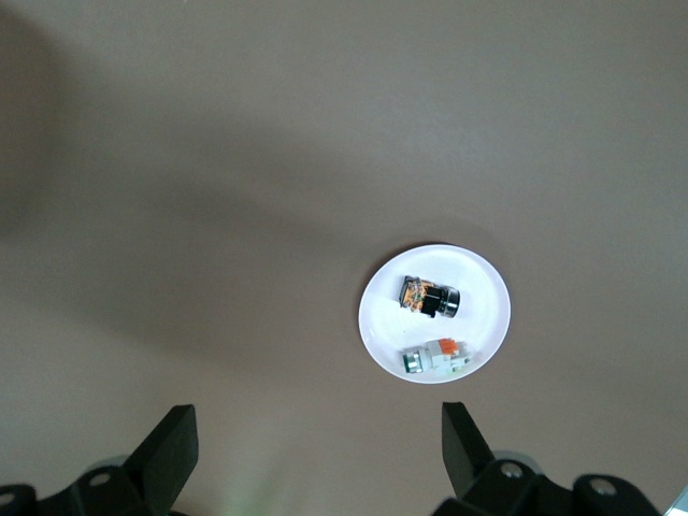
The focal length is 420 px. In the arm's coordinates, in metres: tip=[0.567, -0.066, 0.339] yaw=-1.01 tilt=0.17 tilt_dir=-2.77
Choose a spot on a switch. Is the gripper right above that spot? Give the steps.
Switch: at (429, 296)
Spot straight below the gripper: (343, 230)
Offset right in the picture ≈ 0.101 m
Offset up in the picture ≈ -0.073 m
Picture right, in the arm's axes = (cos(yaw), sin(yaw)) = (cos(-1.01), sin(-1.01)) = (0.532, -0.847)
Picture up, in the arm's axes = (-sin(yaw), cos(yaw)) = (0.847, 0.532)
Move = offset right × picture right + offset up × picture up = 0.101 × (0.532, -0.847) + (-0.073) × (0.847, 0.532) = (-0.008, -0.124) m
Target = tip + move = (0.567, -0.066) + (-0.008, -0.124) = (0.559, -0.190) m
Distance to move = √((-0.008)² + (-0.124)²) = 0.124 m
Lined up (within 0.02 m)? 0.124 ≥ 0.02, so no
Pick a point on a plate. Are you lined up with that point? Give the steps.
Plate: at (484, 291)
Spot straight below the gripper: (343, 230)
Offset right in the picture ≈ 0.172 m
Offset up in the picture ≈ -0.076 m
Picture right, in the arm's axes = (cos(yaw), sin(yaw)) = (cos(-1.01), sin(-1.01)) = (0.532, -0.847)
Picture up, in the arm's axes = (-sin(yaw), cos(yaw)) = (0.847, 0.532)
Move = offset right × picture right + offset up × picture up = 0.172 × (0.532, -0.847) + (-0.076) × (0.847, 0.532) = (0.027, -0.186) m
Target = tip + move = (0.567, -0.066) + (0.027, -0.186) = (0.594, -0.252) m
Distance to move = √(0.027² + (-0.186)²) = 0.188 m
Lined up (within 0.02 m)? 0.188 ≥ 0.02, so no
